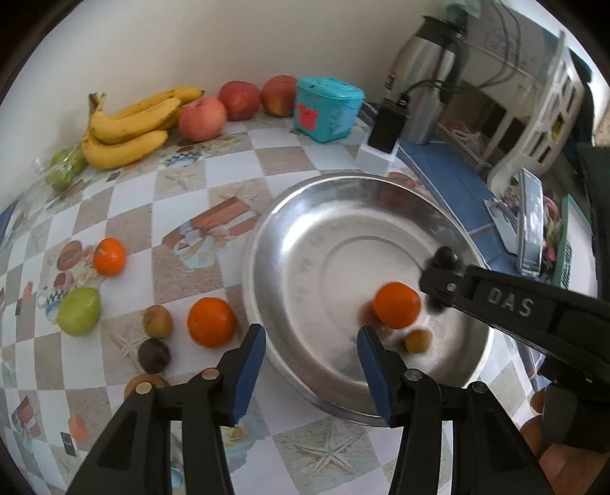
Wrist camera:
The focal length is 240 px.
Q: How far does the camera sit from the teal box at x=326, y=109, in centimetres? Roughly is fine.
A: 26 centimetres.
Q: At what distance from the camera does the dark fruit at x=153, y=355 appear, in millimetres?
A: 133 millimetres.
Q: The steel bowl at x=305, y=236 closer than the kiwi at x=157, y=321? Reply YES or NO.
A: NO.
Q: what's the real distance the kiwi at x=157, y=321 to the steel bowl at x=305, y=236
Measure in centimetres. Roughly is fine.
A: 15 centimetres.
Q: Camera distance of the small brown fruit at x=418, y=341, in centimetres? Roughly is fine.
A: 17 centimetres.
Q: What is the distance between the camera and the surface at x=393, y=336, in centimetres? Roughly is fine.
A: 19 centimetres.
